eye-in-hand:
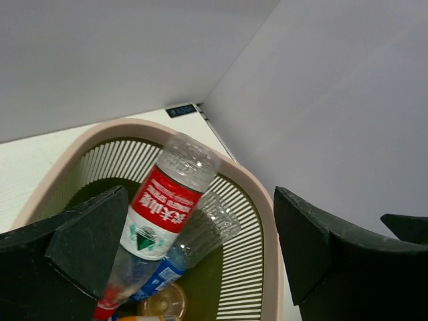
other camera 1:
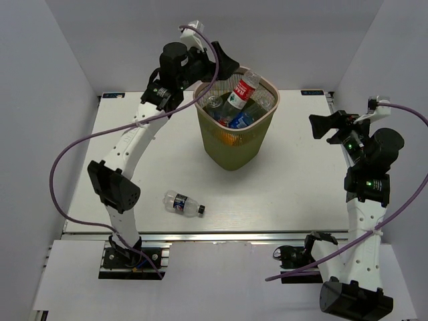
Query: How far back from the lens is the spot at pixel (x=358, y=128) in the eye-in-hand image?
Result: Around 59.8 cm.
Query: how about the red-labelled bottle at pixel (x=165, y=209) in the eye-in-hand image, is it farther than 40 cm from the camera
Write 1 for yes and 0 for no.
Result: 0
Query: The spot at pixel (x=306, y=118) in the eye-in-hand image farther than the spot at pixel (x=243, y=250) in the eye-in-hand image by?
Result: Approximately 32.5 cm.
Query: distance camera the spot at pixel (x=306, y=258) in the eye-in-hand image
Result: The camera is 9.8 cm from the spot at pixel (x=306, y=258) in the eye-in-hand image.
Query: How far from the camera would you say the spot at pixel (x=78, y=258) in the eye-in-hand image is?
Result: Looks like 9.5 cm.
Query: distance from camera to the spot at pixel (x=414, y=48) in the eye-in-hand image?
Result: Roughly 49.4 cm.
